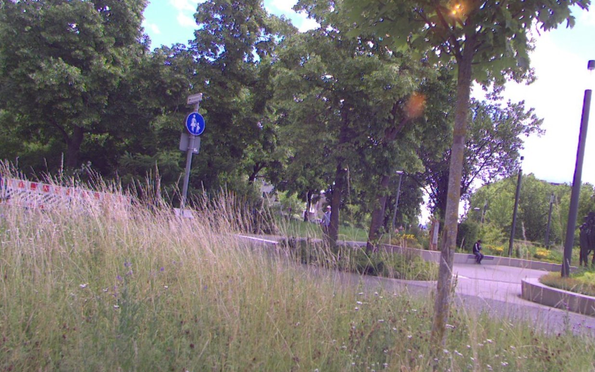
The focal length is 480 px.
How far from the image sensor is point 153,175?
19836 mm

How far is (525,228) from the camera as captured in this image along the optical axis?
7000 centimetres

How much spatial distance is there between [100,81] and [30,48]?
2899 mm

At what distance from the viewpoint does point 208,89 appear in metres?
21.3

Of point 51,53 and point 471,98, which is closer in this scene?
point 471,98

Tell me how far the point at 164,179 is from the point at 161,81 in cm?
451

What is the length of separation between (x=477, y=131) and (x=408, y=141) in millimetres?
12183

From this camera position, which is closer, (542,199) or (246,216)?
(246,216)

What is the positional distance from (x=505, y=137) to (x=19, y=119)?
25034mm

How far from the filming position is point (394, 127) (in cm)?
1453

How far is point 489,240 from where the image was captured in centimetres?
3149

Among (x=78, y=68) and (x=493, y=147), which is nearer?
(x=78, y=68)

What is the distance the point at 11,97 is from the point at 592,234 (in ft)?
84.1

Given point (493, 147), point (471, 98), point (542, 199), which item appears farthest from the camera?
point (542, 199)

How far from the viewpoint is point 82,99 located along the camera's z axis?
2012 cm

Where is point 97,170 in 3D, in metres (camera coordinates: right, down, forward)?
(-8.52, -0.60, 21.69)

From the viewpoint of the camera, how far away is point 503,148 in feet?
94.7

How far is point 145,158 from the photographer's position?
19.1 m

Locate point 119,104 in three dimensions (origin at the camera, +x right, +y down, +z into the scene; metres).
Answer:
(-7.17, -3.14, 20.60)

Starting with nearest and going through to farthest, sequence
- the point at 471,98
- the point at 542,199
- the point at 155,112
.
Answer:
the point at 471,98 → the point at 155,112 → the point at 542,199

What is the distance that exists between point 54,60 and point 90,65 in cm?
125

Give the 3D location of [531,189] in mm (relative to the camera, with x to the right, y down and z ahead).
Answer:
(36282, 408, 70682)

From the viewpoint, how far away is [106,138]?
86.7ft
